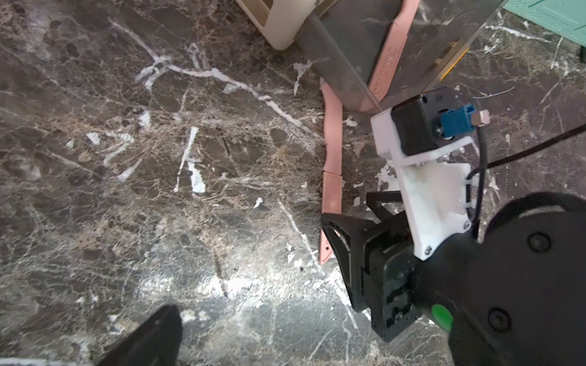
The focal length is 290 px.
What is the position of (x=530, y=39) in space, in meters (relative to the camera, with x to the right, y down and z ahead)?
(0.303, -0.171, 0.330)

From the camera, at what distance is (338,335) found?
30.9 cm

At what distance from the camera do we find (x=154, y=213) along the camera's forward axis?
0.259 m

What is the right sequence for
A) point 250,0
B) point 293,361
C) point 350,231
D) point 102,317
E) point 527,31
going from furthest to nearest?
1. point 527,31
2. point 293,361
3. point 102,317
4. point 250,0
5. point 350,231

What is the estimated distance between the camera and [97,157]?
0.803 ft

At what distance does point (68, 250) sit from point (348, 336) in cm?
26.6

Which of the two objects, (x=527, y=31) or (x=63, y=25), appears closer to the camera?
(x=63, y=25)

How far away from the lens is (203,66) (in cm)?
25.3

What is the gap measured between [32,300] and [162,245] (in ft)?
0.322

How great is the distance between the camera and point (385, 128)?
0.547 feet

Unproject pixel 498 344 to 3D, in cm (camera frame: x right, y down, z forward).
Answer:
(5.4, 3.9, 7.4)

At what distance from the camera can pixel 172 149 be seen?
256 millimetres

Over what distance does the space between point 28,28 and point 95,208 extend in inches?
5.39

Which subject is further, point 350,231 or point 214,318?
point 214,318

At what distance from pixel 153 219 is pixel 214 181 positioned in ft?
0.189

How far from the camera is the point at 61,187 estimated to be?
242 mm

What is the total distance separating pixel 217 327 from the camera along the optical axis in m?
0.281

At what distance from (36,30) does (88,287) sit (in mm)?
193

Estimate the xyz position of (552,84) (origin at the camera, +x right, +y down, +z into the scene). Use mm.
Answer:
(343, -123, 345)

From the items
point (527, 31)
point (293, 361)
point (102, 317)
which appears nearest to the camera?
point (102, 317)

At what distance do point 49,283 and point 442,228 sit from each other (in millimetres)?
297

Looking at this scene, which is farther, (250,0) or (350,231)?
(250,0)

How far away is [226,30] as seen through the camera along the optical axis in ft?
0.832
